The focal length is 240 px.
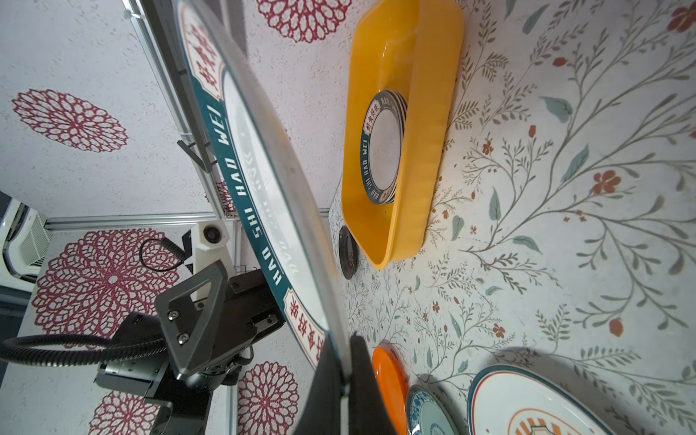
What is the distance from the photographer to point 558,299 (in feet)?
0.666

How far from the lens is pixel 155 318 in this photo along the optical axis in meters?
0.268

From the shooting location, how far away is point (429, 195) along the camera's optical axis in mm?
338

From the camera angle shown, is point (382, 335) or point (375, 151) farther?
point (382, 335)

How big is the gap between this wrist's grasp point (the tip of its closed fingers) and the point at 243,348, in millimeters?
187

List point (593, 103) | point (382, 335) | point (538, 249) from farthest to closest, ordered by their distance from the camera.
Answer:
point (382, 335) → point (538, 249) → point (593, 103)

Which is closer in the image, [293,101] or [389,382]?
[389,382]

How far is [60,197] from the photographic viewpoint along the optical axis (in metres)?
0.718

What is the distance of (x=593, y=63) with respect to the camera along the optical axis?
0.175m

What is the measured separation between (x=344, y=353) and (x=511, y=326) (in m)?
0.248

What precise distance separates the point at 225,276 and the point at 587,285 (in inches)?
10.86

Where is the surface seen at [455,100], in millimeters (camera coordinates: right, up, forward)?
(138, 130, 304)

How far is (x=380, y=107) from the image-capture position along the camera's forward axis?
1.417 ft

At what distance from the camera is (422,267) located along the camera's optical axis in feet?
1.272

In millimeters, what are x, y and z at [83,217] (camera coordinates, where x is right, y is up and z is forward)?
(-890, -18, 821)

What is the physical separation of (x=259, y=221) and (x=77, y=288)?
996 mm

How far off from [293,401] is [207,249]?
2.383ft

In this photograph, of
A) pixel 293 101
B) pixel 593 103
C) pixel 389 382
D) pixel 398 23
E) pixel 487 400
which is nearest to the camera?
pixel 593 103

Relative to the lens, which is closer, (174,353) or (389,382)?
(174,353)

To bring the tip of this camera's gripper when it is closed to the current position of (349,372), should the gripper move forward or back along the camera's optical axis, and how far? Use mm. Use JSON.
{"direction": "back", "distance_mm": 21}

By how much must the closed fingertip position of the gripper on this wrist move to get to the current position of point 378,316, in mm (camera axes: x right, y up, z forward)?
(76, -175, 466)

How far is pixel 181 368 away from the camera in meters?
0.184

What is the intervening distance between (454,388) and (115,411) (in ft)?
2.970

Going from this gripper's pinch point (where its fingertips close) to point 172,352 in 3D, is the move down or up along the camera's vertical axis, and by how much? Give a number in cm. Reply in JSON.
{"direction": "down", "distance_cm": 5.3}

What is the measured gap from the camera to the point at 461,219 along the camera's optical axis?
0.303 m

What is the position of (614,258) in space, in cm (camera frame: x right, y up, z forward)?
(18.7, -3.0, 16.8)

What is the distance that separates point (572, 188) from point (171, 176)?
2.912ft
